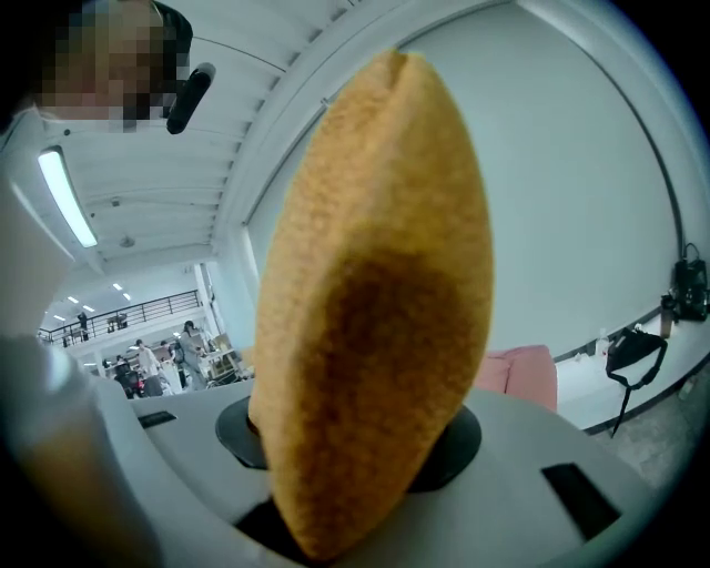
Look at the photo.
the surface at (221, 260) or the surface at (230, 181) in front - The surface at (230, 181)
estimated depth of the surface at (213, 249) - 2.14 metres
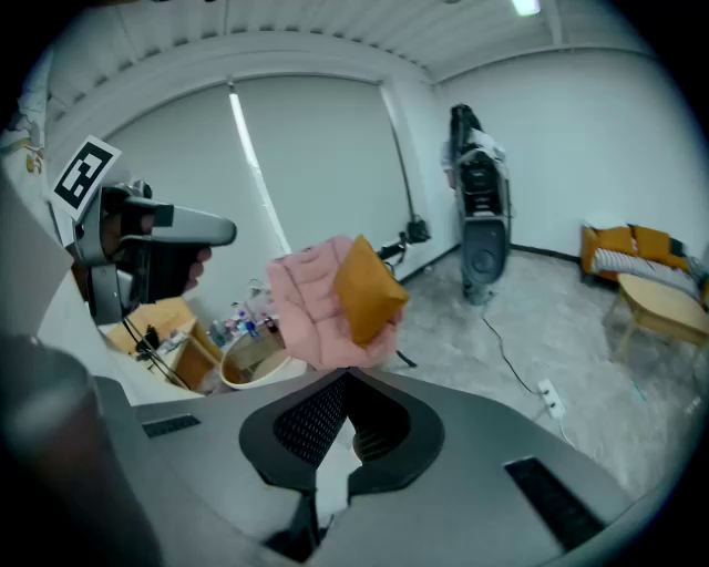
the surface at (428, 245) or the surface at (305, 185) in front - The surface at (305, 185)
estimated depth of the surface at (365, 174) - 1.53 metres
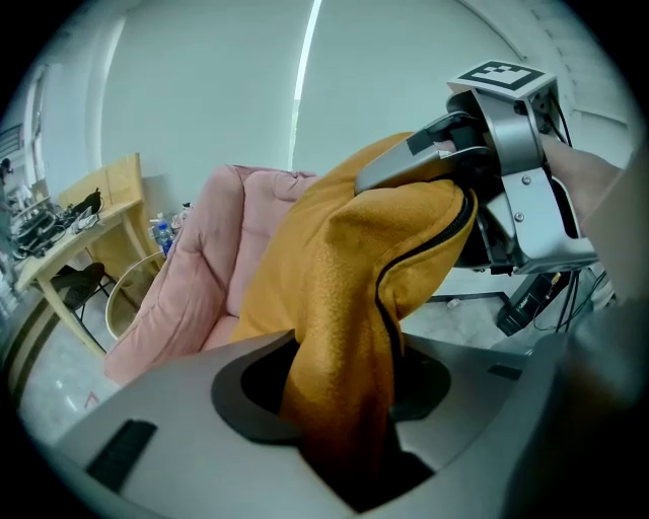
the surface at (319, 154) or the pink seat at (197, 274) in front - The pink seat at (197, 274)
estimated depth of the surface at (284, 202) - 0.47 metres
